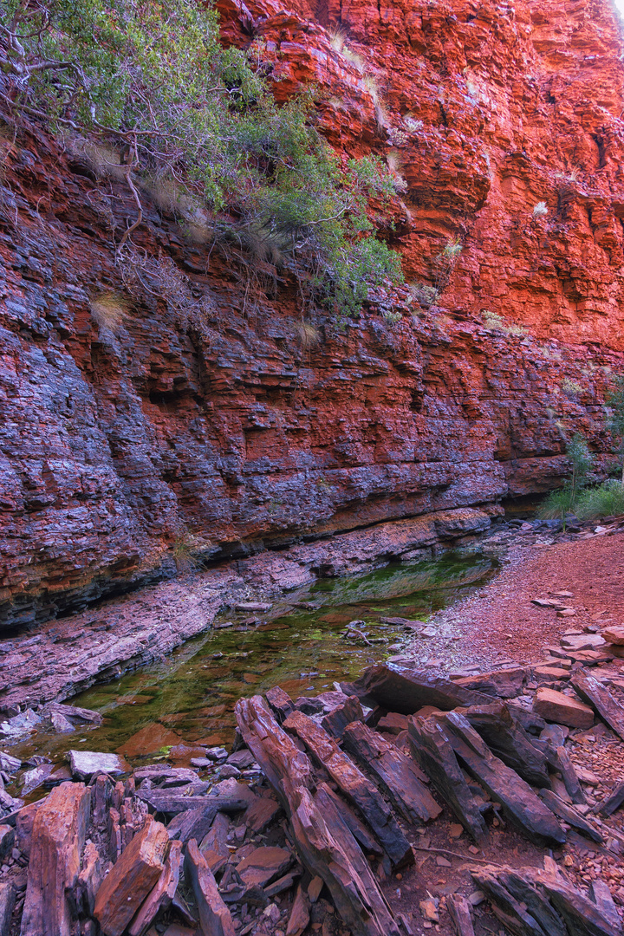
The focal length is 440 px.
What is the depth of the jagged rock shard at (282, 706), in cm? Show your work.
Edges: (268, 690), (286, 718)
Actual span ~ 30.1 cm
Span in pixels = sqrt((286 - 268)**2 + (718 - 690)**2) = 33 px
Depth = focal length * actual span / span in pixels = 440 * 30.1 / 33 = 401.3 cm
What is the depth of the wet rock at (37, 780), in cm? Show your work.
Edges: (22, 787), (53, 765)
Actual span ~ 34.4 cm
Span in pixels = sqrt((53 - 22)**2 + (787 - 765)**2) = 38 px
Depth = focal length * actual span / span in pixels = 440 * 34.4 / 38 = 398.3 cm
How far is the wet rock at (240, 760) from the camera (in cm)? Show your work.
Edges: (227, 763), (250, 751)
Actual span ~ 22.8 cm
Span in pixels = sqrt((250 - 227)**2 + (763 - 751)**2) = 26 px
Depth = focal length * actual span / span in pixels = 440 * 22.8 / 26 = 385.8 cm
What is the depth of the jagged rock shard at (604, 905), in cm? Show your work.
Edges: (598, 879), (617, 930)
Actual span ~ 22.2 cm
Span in pixels = sqrt((617 - 598)**2 + (930 - 879)**2) = 54 px
Depth = focal length * actual span / span in pixels = 440 * 22.2 / 54 = 180.9 cm
